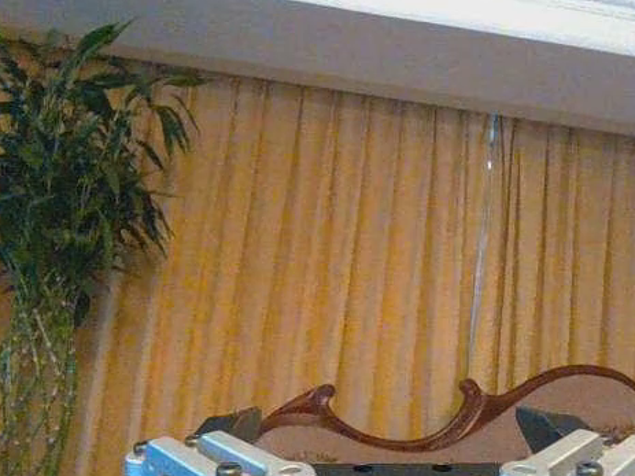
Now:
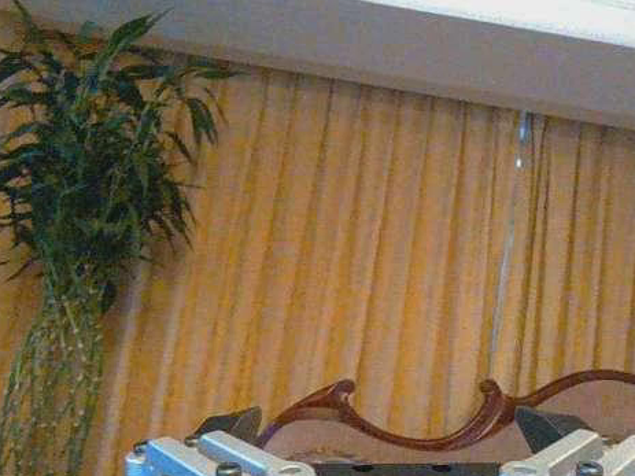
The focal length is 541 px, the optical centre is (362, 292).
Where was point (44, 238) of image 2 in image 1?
[13, 250]
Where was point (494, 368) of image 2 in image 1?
[472, 368]
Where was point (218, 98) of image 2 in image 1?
[189, 105]
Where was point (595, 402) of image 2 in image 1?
[572, 397]
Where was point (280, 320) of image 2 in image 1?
[258, 327]
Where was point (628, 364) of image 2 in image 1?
[602, 359]
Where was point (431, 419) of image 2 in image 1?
[412, 420]
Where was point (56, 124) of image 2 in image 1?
[23, 134]
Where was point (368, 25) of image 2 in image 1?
[338, 31]
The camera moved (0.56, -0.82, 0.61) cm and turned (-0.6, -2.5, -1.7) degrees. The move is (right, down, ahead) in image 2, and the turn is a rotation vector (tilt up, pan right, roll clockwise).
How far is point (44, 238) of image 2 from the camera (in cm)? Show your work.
Match in image 1: (13, 250)
Lens distortion: small
With the camera's turn undone = (13, 250) rotated by (0.6, 2.5, 1.7) degrees = (47, 236)
Shift in x = 47 - 44 = 3 px, too small to triangulate
Depth by eye ≈ 184.8 cm
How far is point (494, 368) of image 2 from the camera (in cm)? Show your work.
Match in image 1: (472, 368)
Lens distortion: small
With the camera's turn undone = (472, 368) rotated by (0.6, 2.5, 1.7) degrees = (494, 367)
Shift in y = 367 - 368 = -1 px, too small to triangulate
Depth by eye ≈ 263.0 cm
